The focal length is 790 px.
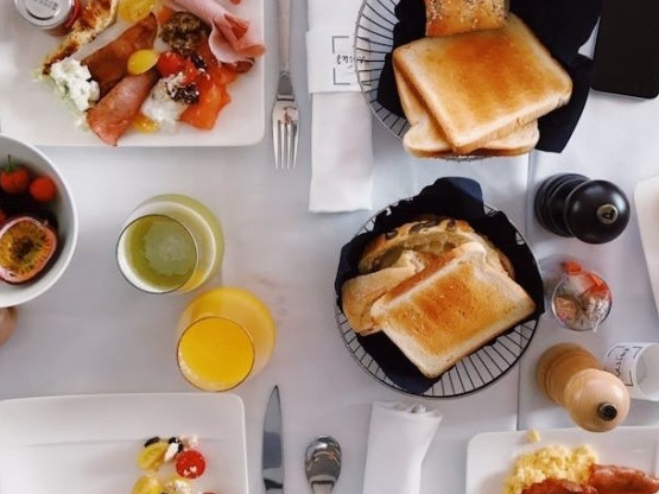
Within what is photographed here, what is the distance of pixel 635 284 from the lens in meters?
1.16

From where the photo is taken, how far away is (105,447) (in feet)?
3.70

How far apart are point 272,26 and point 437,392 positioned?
1.86ft

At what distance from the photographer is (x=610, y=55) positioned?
3.63 ft

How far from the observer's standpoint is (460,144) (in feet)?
3.31

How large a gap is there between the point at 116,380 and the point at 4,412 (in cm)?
15

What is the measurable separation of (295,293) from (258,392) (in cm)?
15

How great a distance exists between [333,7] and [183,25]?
198 mm

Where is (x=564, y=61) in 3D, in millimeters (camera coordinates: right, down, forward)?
(305, -241, 1016)

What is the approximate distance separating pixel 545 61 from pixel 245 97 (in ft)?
1.30

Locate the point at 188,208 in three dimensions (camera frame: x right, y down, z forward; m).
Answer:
(-0.18, -0.05, 1.04)

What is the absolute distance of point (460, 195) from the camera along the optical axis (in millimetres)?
1014

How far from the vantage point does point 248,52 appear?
3.38ft

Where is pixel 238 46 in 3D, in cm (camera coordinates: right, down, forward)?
(-12, -26, 102)

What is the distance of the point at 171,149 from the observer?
1090 mm

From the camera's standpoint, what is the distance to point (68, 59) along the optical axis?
1.02 meters

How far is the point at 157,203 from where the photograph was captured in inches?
40.6

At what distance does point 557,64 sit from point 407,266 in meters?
0.33
